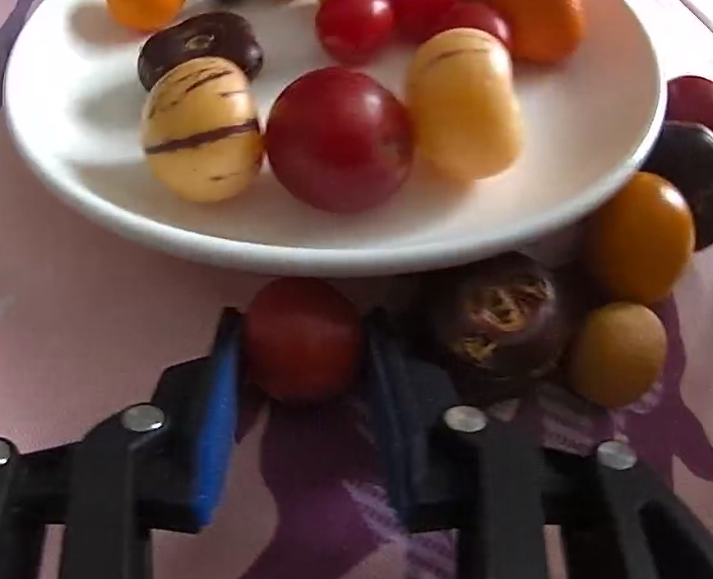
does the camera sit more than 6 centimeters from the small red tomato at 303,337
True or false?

True.

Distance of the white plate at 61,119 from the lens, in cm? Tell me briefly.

Around 14.0 centimeters.

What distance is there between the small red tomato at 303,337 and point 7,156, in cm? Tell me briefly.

Close to 14.5 centimeters.

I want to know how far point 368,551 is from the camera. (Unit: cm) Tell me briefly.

I'd say 10.8 centimeters.

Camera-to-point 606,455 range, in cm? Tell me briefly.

Approximately 7.6 centimeters.

